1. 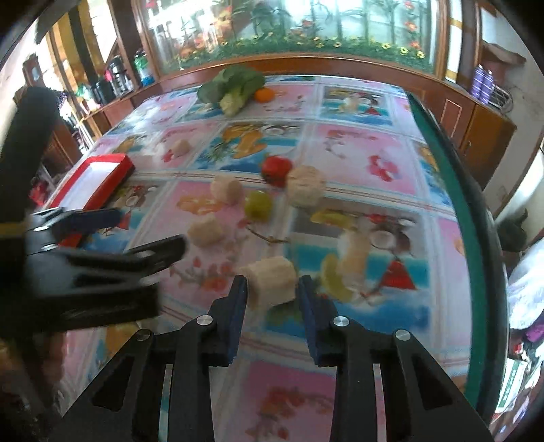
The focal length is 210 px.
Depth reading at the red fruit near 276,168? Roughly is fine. Roughly 19 cm
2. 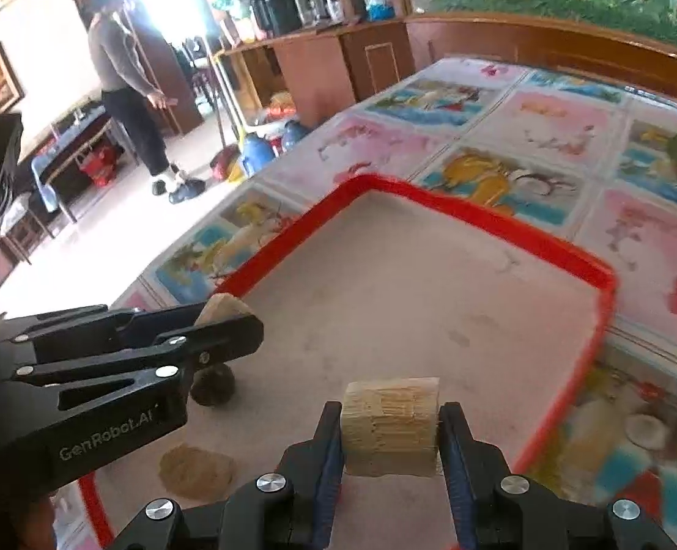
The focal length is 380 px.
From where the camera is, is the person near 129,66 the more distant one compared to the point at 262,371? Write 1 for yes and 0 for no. 1
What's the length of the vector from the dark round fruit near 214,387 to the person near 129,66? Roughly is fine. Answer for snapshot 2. Roughly 192 cm
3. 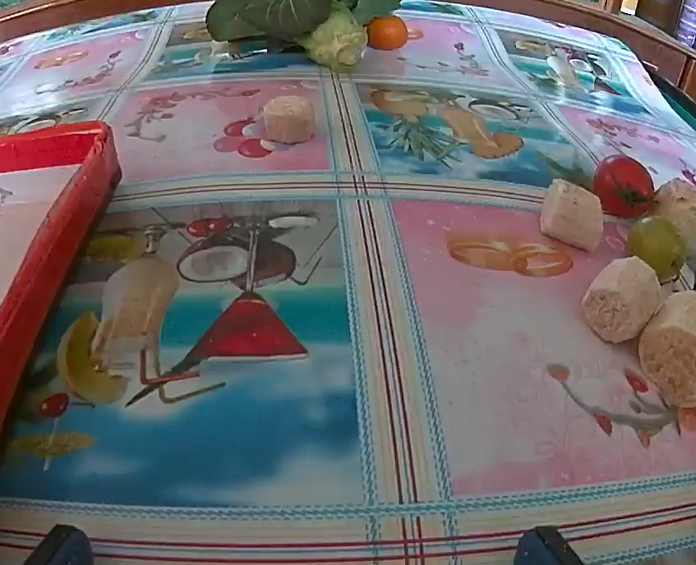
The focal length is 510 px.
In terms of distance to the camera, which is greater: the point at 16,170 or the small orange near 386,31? The small orange near 386,31
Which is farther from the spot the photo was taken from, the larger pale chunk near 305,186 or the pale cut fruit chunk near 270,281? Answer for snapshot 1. The larger pale chunk
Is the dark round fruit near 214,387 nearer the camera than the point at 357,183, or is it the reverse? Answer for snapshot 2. The dark round fruit near 214,387
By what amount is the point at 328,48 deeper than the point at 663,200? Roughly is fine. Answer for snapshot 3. Roughly 11 cm
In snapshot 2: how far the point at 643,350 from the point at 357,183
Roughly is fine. Roughly 22 cm
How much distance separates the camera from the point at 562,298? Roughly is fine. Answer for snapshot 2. Roughly 19 cm
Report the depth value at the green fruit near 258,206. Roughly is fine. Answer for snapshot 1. Roughly 17 cm
